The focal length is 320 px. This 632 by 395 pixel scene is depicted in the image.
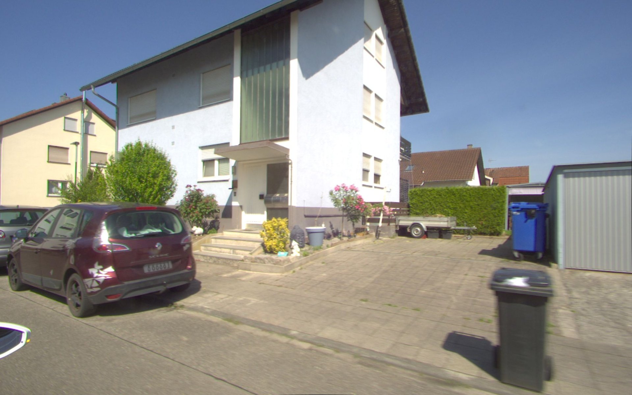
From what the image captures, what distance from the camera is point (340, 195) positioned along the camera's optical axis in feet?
33.3

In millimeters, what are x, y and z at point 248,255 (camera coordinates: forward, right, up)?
(7923, -1664, -1224)

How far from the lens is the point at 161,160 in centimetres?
1008

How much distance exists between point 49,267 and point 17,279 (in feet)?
6.08

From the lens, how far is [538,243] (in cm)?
712

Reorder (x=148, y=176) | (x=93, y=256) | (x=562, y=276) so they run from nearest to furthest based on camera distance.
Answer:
(x=93, y=256) → (x=562, y=276) → (x=148, y=176)

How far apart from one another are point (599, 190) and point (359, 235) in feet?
22.7

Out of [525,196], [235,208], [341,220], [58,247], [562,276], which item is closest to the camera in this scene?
[58,247]

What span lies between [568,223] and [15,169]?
34106 mm

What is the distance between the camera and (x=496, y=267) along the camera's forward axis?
22.8ft

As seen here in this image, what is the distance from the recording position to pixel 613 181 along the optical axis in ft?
20.3

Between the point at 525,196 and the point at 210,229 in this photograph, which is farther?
the point at 525,196

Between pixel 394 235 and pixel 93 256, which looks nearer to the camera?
pixel 93 256

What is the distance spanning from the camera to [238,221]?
11.0 metres

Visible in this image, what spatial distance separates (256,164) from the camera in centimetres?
1082

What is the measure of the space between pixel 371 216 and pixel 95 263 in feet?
29.9

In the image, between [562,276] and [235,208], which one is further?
[235,208]

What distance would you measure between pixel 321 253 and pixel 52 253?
17.9 feet

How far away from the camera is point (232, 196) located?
38.2 ft

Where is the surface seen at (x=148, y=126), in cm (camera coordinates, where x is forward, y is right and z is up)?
(1474, -765, 339)

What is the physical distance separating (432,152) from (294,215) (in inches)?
1062

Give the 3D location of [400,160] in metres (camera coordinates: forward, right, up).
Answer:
(17.18, 4.44, 2.21)

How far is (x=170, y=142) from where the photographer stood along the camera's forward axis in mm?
13757
